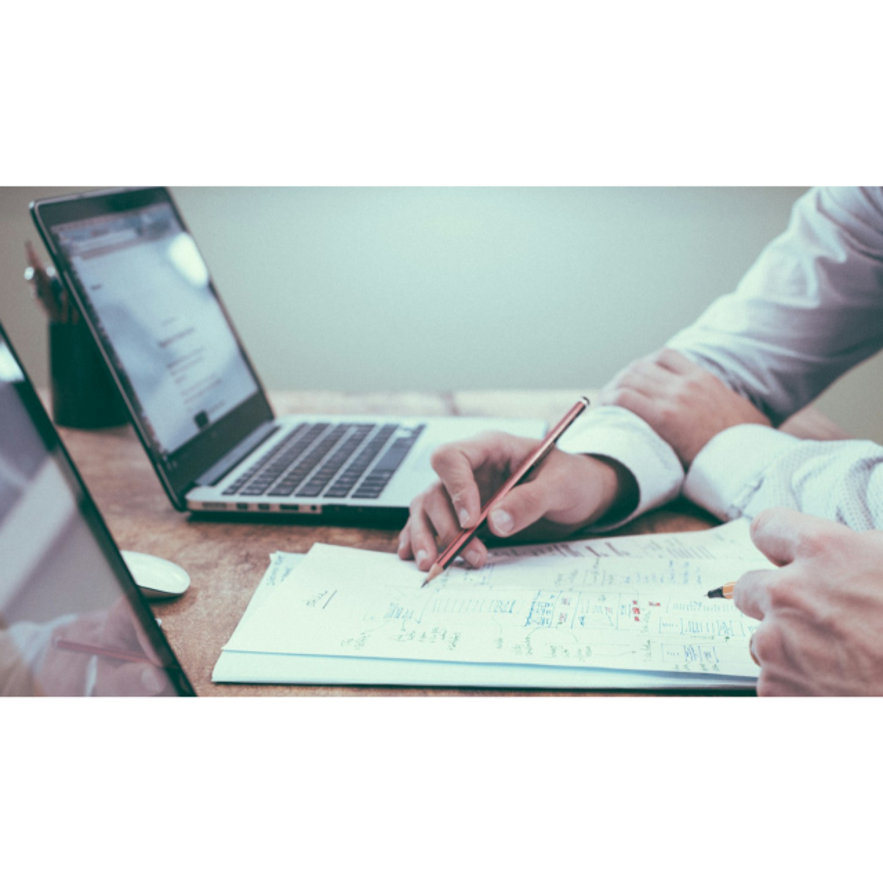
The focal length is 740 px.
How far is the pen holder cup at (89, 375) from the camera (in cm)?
93.0
